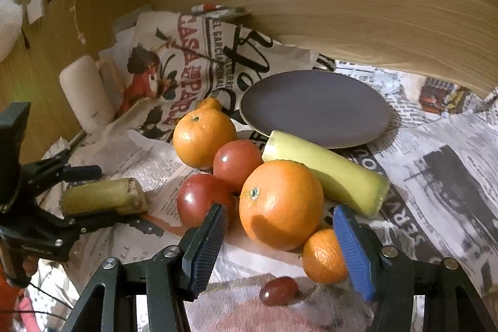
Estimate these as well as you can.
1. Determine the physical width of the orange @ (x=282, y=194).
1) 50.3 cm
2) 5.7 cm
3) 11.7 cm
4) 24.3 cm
2
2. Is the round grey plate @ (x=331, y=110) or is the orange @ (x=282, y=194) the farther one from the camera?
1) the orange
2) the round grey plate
2
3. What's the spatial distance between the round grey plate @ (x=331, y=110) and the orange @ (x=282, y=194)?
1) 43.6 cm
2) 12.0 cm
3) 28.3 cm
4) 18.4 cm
4
